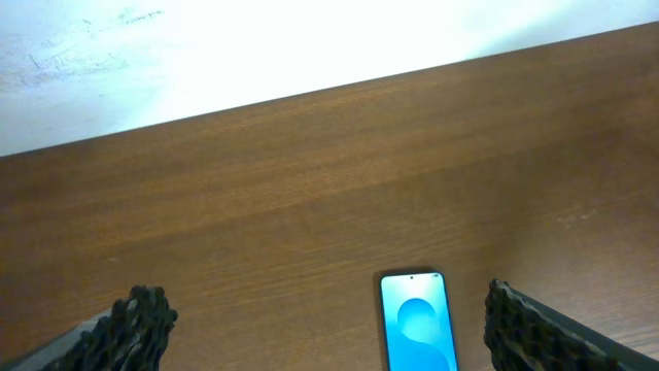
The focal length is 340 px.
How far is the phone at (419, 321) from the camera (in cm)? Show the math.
True size ≈ 7.5 cm
Edges: (383, 325), (449, 318)
Apparent size = √((449 − 383)² + (325 − 318)²) = 66 px
Depth = focal length × true size ÷ apparent size = 340 × 7.5 ÷ 66 = 38.6 cm
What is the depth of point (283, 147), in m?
0.44
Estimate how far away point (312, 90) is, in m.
0.46
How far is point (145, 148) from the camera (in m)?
0.43
